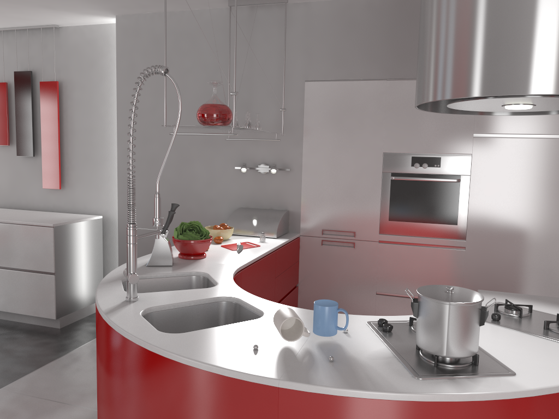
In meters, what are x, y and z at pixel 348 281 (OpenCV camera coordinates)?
(0.52, 0.54, 3.66)

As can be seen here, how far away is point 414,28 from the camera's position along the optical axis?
3.35m

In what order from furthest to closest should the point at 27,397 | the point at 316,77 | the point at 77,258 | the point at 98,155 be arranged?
the point at 98,155, the point at 77,258, the point at 316,77, the point at 27,397

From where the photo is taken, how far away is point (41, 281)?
3.96 m

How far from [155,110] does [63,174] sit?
1.30m

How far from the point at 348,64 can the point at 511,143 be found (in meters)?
1.25

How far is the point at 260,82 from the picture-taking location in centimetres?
372

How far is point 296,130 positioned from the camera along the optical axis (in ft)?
12.0

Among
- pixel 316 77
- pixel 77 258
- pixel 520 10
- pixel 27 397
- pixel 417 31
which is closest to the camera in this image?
pixel 520 10

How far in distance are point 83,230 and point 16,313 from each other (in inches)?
34.2

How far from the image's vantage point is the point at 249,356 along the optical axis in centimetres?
144

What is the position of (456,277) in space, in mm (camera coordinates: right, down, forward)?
(1250, 485, 3427)

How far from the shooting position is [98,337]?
1887 millimetres

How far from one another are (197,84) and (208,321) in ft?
7.90

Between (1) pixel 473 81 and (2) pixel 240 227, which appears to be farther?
(2) pixel 240 227

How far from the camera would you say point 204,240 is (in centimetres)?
270

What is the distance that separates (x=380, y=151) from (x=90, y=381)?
250cm

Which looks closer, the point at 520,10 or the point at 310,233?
the point at 520,10

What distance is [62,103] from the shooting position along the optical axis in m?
4.54

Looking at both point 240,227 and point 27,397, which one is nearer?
point 27,397

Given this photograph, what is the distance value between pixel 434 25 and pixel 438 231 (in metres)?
2.20

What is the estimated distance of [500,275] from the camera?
11.0ft

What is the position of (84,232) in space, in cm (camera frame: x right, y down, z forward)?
(-170, 20, 422)
